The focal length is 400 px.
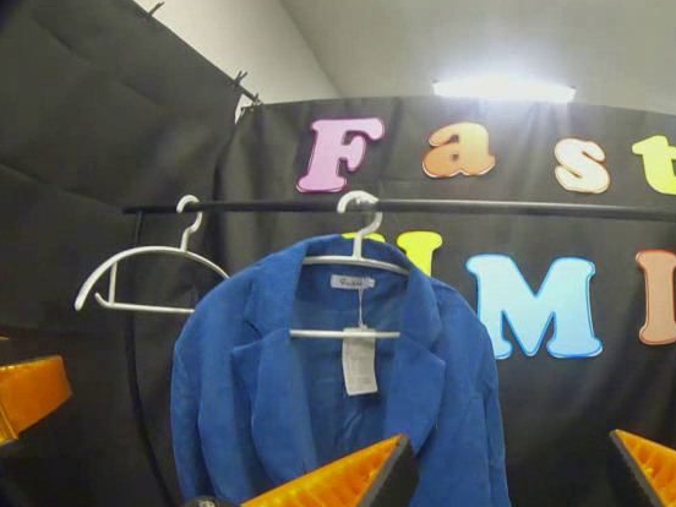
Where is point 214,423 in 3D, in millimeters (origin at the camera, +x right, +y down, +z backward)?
(-157, 199, -388)

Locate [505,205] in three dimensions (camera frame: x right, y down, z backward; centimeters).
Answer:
(18.5, -6.3, -40.8)

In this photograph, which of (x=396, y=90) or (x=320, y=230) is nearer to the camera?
(x=320, y=230)

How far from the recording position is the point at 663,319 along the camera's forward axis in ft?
2.423

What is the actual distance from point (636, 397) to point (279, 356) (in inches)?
35.76

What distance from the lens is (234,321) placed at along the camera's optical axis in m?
0.412

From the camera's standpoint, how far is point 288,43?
2239 mm

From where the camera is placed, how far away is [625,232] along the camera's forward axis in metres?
0.848

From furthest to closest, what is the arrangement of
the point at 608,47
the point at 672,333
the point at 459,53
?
1. the point at 459,53
2. the point at 608,47
3. the point at 672,333

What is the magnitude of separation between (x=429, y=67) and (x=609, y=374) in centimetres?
257.6

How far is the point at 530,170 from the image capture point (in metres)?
1.032

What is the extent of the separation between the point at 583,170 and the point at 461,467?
99.1cm

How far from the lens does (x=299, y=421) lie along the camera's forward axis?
15.57 inches

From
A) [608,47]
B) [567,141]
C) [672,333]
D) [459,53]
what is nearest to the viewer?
[672,333]

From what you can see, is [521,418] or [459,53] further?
[459,53]

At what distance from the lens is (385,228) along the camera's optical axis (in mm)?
1125

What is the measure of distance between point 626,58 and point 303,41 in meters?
2.202

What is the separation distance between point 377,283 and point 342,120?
0.993 m

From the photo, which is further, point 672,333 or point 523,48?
point 523,48

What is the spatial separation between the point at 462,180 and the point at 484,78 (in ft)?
6.473

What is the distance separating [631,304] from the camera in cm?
78.0

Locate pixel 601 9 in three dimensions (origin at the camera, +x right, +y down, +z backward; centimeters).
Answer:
(128.1, -166.3, -146.6)

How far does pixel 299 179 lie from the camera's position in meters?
1.272
